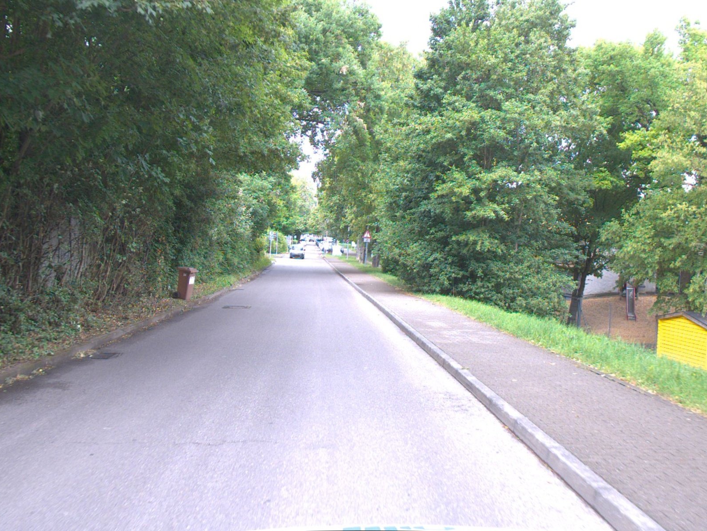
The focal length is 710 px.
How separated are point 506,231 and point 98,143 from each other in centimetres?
1922

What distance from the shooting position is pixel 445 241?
28.6 m

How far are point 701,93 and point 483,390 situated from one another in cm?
2140

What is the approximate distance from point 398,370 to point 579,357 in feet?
9.58

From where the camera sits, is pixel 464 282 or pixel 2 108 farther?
pixel 464 282

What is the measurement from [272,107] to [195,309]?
631 cm

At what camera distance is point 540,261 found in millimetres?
28390

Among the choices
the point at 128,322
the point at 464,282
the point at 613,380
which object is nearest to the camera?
the point at 613,380

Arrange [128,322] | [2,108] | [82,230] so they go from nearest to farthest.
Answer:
[2,108] → [82,230] → [128,322]

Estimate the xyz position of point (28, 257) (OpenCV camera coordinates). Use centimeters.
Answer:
(-488, -12, 1077)

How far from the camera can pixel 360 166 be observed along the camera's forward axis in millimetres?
46995

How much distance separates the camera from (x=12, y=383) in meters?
8.40

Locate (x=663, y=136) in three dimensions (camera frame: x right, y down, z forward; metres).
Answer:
(12.79, -5.06, 29.22)

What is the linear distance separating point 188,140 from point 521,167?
14.8m

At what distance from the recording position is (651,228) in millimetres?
26568

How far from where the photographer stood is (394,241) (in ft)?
96.8

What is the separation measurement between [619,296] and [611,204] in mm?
7854

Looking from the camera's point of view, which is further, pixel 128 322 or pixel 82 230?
pixel 128 322

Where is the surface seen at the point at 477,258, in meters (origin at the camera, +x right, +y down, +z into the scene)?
(4.94, -0.25, 28.34)

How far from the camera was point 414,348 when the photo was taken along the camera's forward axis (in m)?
12.7

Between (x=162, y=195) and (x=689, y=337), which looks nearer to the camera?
(x=162, y=195)

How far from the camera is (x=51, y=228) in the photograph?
11.9 m

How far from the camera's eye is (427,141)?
2638 cm
